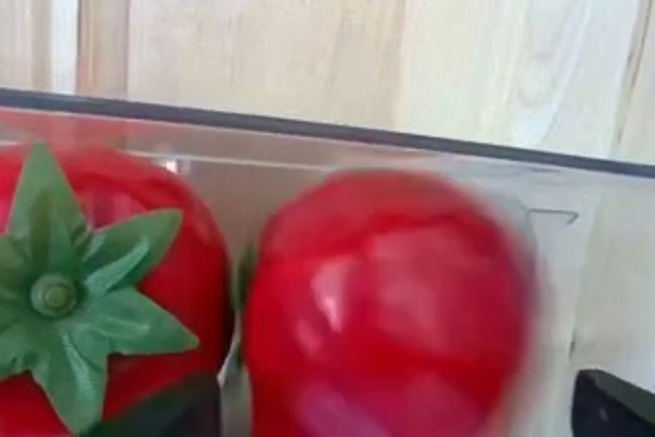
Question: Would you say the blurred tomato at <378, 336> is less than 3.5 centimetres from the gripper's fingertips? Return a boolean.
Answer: True

